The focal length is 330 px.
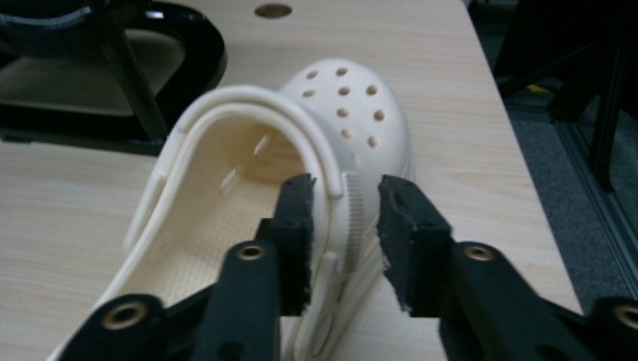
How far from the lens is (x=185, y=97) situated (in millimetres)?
275

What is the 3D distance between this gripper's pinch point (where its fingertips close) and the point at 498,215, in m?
0.151

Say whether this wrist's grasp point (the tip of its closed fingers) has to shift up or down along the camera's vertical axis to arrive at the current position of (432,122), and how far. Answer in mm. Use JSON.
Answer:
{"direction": "up", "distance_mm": 58}

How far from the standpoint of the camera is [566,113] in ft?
3.771

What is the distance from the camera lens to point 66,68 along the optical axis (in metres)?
0.331

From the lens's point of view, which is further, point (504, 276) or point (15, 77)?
point (15, 77)

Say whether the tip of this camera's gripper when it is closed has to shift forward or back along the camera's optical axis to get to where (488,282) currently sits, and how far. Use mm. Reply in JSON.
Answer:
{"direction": "back", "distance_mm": 53}

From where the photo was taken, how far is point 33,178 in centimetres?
23.6

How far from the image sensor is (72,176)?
0.238 meters

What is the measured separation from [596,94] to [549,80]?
0.586ft

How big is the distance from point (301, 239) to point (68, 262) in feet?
0.625

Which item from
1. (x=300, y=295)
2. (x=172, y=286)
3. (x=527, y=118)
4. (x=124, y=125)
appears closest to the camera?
(x=300, y=295)

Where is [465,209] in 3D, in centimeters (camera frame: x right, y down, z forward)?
(9.9, 1.9, 21.8)

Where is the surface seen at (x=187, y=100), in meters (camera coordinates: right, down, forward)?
(-0.109, -0.068, 0.273)

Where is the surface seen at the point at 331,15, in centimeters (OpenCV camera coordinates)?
(1.8, -20.9, 41.0)

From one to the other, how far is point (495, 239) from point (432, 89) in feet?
0.529

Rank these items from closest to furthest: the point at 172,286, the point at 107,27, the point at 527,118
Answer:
the point at 172,286
the point at 107,27
the point at 527,118

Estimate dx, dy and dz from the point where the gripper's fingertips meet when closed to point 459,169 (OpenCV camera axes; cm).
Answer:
(9.6, -1.7, 12.9)

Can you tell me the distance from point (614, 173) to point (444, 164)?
1.115m

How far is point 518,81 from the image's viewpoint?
3.825 ft

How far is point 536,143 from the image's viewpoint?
1095mm

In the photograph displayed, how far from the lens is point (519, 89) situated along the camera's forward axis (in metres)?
1.172

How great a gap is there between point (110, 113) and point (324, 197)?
0.866 ft

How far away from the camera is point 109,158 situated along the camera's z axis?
249mm

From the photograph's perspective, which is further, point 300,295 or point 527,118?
point 527,118

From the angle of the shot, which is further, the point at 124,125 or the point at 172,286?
the point at 124,125

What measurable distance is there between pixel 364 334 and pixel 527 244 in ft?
0.386
